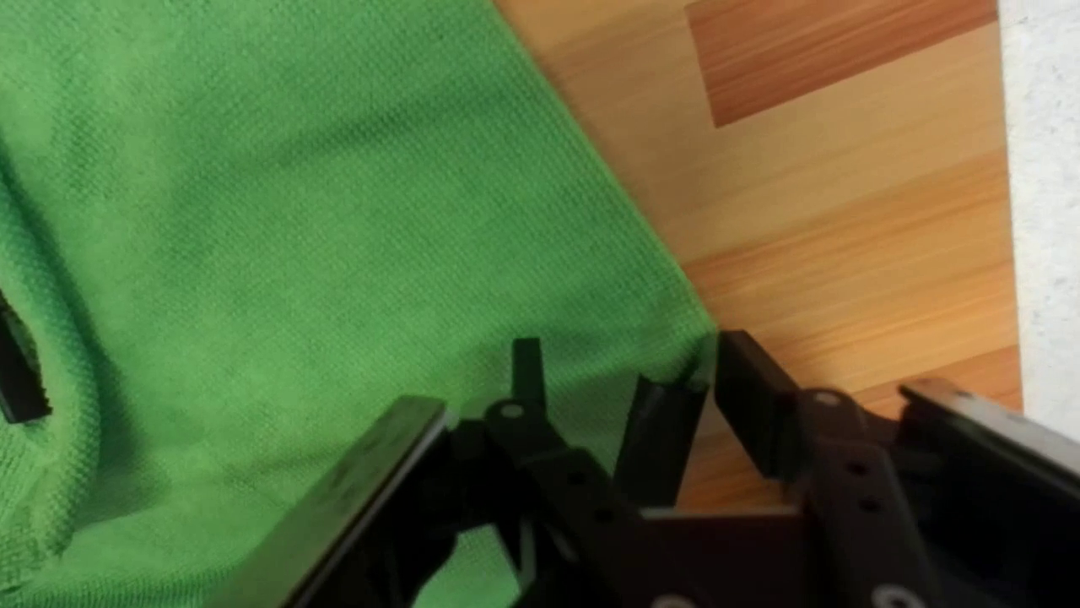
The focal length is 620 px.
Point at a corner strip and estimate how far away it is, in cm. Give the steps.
Position in the image: (659, 438)
Endpoints: (624, 432), (690, 451)
Size in the image = √((690 − 624)² + (451 − 432)²) = 69 px
Actual size ≈ 2.0 cm
Distance = focal length × actual size / size in the image = 620 × 2.0 / 69 = 18.0 cm
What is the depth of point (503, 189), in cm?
16.0
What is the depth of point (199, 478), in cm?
19.9
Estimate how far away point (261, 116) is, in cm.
15.3
